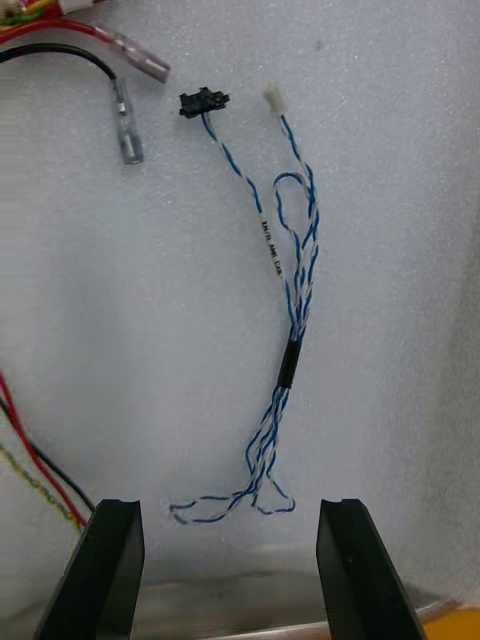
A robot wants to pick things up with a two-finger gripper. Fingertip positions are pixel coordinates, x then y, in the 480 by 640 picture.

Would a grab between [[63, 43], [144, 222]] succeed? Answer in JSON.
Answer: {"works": false, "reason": "misses"}

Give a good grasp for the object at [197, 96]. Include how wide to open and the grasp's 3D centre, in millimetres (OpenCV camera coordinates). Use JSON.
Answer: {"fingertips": [[184, 51], [215, 152]], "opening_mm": 30, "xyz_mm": [-10, -66, 120]}

